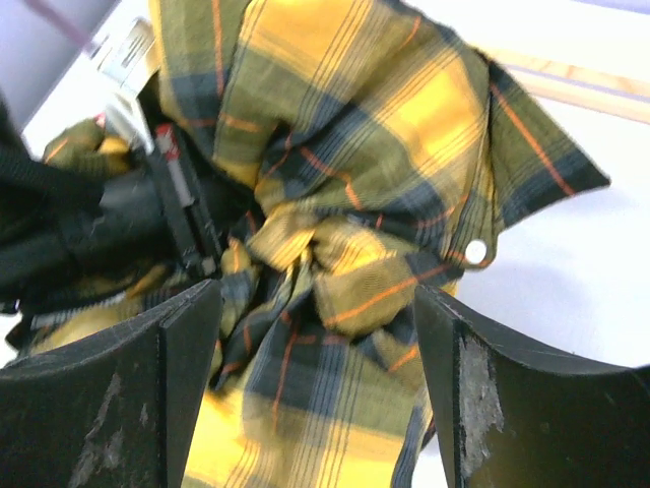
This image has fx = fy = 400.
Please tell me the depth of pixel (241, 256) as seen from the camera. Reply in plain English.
The camera sees pixel (241, 256) at a depth of 9.9 inches.
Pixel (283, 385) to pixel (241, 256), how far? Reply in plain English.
Pixel (283, 385) and pixel (241, 256) are 3.7 inches apart.
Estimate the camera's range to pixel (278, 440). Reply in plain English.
Pixel (278, 440) is at a depth of 7.0 inches.
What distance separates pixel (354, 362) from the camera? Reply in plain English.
Along the camera's viewing axis, pixel (354, 362) is 7.4 inches out.
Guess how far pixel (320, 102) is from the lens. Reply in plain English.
The z-distance from the camera to pixel (320, 102) is 7.6 inches.
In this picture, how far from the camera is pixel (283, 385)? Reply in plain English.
The photo places pixel (283, 385) at a depth of 7.2 inches.
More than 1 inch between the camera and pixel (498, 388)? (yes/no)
yes
